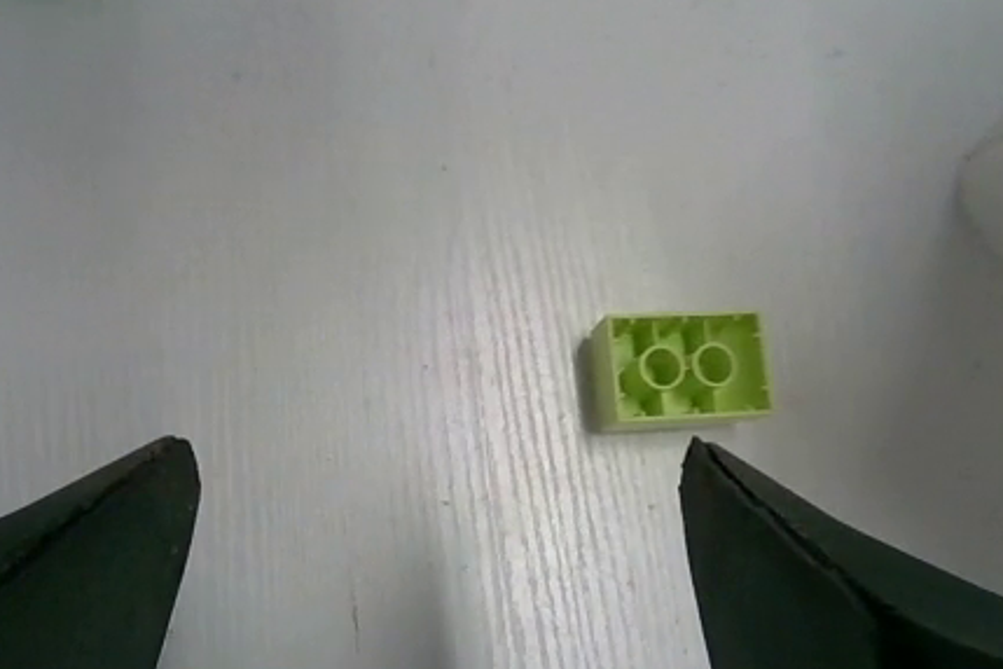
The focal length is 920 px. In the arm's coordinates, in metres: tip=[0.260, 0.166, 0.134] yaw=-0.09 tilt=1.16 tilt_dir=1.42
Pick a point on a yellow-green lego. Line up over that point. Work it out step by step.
Yellow-green lego: pixel (681, 368)
Going straight down, the gripper lands at: (388, 527)
Error right in the picture ~ 0.080 m
Error up in the picture ~ 0.045 m
Picture right, in the arm's axes = (cos(yaw), sin(yaw)) = (cos(-0.09), sin(-0.09)) = (0.996, -0.090)
Picture up, in the arm's axes = (-sin(yaw), cos(yaw)) = (0.090, 0.996)
Move = error right * picture right + error up * picture up = 0.080 * (0.996, -0.090) + 0.045 * (0.090, 0.996) = (0.084, 0.038) m
Goal = tip + move = (0.260, 0.166) + (0.084, 0.038) = (0.344, 0.204) m
Length of the move = sqrt(0.084**2 + 0.038**2) = 0.092 m
Lined up before moving (within 0.02 m)? 0.092 >= 0.02, so no
